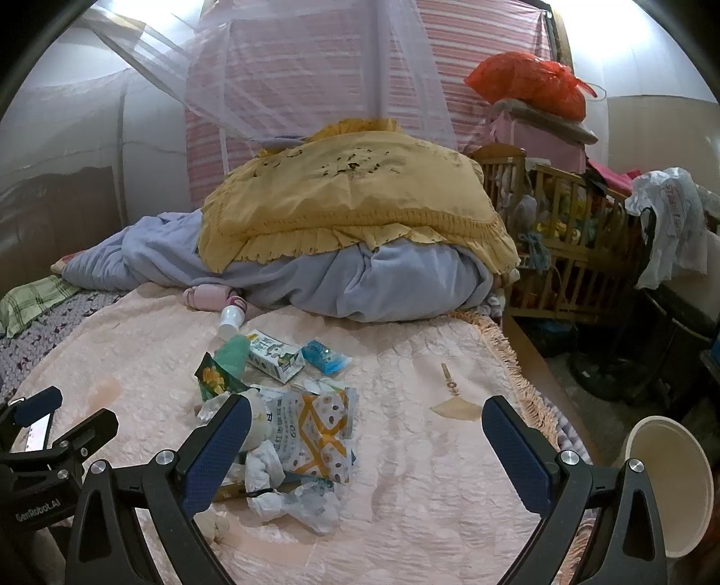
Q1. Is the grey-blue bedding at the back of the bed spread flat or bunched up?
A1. It is bunched up in a heap.

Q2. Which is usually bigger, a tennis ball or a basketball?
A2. A basketball

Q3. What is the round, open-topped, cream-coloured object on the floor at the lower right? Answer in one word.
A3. Bucket

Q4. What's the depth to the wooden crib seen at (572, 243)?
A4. Around 849 millimetres

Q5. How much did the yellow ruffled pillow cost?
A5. The photo can't show what the pillow cost.

